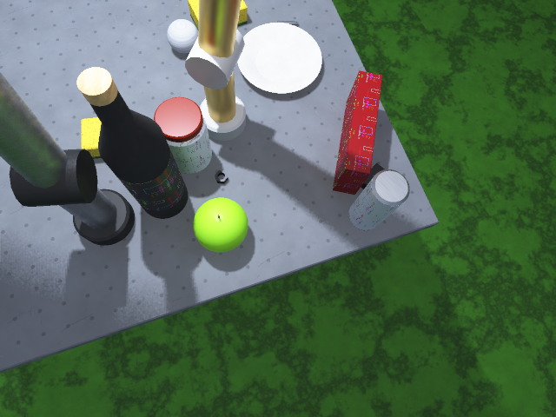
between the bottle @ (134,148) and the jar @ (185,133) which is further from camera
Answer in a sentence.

As for the bottle @ (134,148) and the jar @ (185,133), the farther away is the jar.

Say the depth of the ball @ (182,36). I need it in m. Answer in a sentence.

The camera is separated from the ball @ (182,36) by 0.673 m.

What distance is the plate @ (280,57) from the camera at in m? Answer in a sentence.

By my estimate, the plate @ (280,57) is 0.729 m from the camera.

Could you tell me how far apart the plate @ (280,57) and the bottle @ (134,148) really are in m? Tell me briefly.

Straight-line distance, the plate @ (280,57) to the bottle @ (134,148): 0.410 m.

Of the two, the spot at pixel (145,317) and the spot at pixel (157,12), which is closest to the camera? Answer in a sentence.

In this photo, of the spot at pixel (145,317) and the spot at pixel (157,12), the one closer to the camera is the spot at pixel (145,317).

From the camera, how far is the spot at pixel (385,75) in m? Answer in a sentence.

In camera coordinates, the spot at pixel (385,75) has a depth of 1.841 m.

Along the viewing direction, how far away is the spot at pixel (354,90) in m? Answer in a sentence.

The spot at pixel (354,90) is at a depth of 0.641 m.

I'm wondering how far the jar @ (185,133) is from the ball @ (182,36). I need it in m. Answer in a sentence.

The distance separating the ball @ (182,36) and the jar @ (185,133) is roughly 0.244 m.

